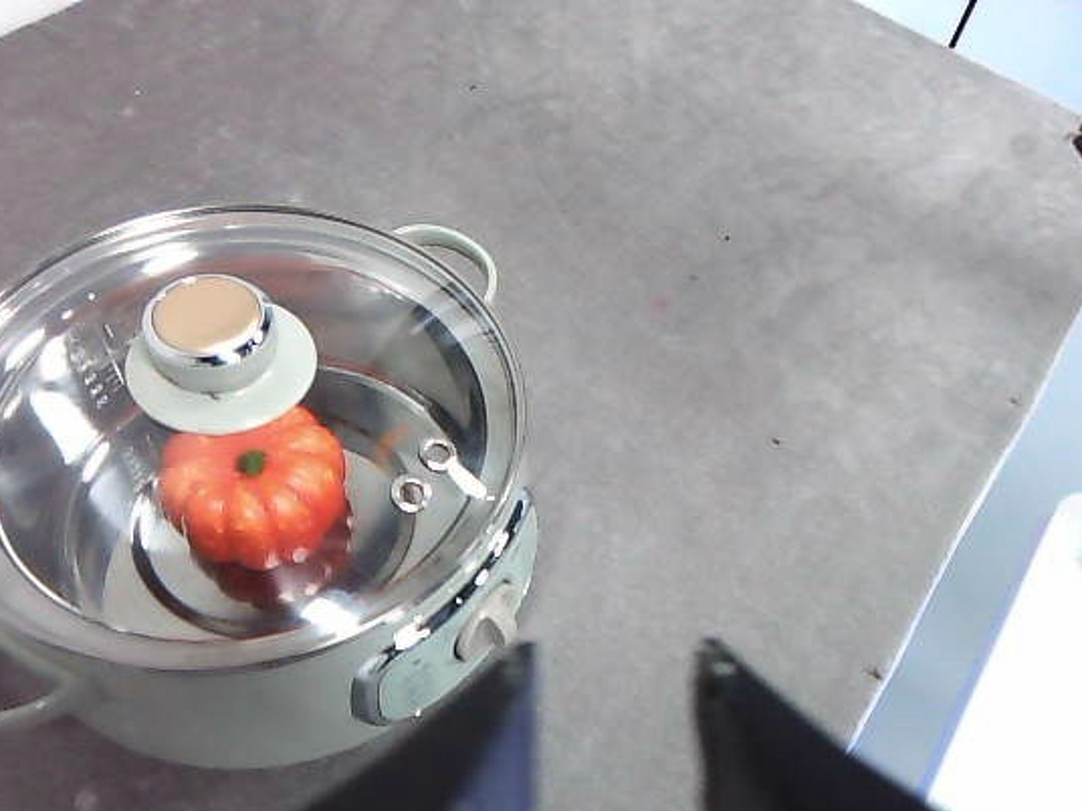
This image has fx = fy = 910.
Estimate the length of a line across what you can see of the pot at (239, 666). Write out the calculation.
Actual size ≈ 26.9 cm
Edges: (246, 206), (246, 767)
Apparent size = 767 - 206 = 561 px
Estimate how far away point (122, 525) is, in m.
0.437
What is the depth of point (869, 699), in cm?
50.3
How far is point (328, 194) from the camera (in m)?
0.661
